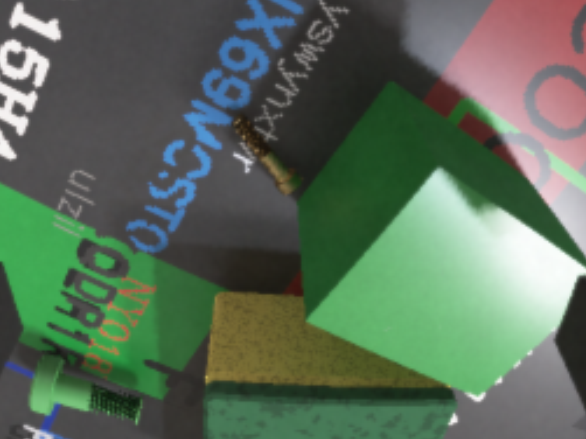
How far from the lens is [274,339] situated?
143 millimetres

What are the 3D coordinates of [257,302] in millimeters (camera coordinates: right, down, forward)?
(-9, 22, 155)

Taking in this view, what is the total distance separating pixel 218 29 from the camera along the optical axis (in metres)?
0.121

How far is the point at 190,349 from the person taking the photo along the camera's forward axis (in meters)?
0.172

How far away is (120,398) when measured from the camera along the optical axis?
0.168 metres

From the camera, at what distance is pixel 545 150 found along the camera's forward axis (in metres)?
0.139

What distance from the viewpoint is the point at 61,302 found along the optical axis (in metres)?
0.161

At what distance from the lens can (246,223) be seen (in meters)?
0.148

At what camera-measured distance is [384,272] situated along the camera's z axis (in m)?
0.102

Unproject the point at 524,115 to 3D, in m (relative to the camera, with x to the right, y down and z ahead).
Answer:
(0.057, -0.025, 0.134)

